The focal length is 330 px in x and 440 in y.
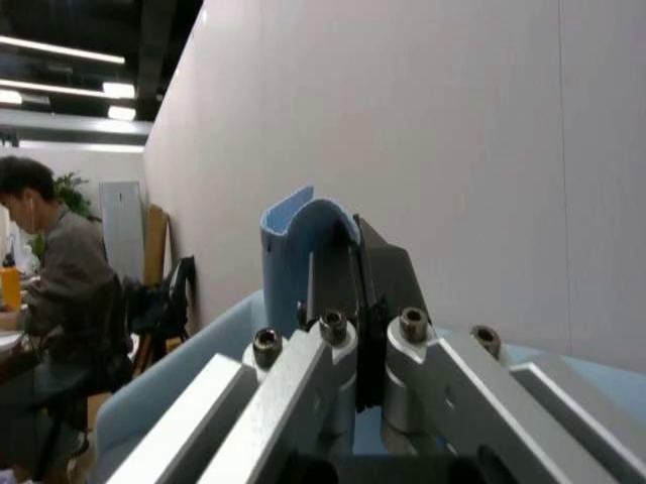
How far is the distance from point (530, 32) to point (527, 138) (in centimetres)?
14.0

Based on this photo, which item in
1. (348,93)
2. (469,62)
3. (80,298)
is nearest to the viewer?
(469,62)

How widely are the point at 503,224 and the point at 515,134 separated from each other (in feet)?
0.426

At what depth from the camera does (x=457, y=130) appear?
2.335 feet

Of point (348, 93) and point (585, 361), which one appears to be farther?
point (348, 93)

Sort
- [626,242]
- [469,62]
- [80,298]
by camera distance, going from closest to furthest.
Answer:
[626,242], [469,62], [80,298]

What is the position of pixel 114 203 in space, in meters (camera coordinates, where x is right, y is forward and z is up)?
(-2.428, 3.839, 0.366)

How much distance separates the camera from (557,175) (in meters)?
0.562

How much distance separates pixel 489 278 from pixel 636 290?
0.227 metres

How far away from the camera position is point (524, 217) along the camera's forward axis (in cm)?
61.1

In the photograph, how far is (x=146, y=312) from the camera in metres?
2.768

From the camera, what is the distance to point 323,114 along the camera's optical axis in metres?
1.116

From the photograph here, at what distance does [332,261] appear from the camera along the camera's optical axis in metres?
0.134

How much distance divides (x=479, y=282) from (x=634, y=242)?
0.254 m

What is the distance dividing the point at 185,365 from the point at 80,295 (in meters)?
0.629

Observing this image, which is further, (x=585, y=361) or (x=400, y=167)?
(x=400, y=167)

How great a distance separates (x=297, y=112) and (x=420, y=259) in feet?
2.243

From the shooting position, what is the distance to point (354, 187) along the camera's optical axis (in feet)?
3.293

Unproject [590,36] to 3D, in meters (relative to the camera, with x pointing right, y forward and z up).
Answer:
(0.428, 0.513, 0.247)

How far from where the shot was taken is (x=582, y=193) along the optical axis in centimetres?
53.4

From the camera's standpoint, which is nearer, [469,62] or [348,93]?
[469,62]

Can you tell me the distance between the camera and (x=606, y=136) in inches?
19.89

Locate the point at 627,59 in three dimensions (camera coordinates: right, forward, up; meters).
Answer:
(0.455, 0.481, 0.205)
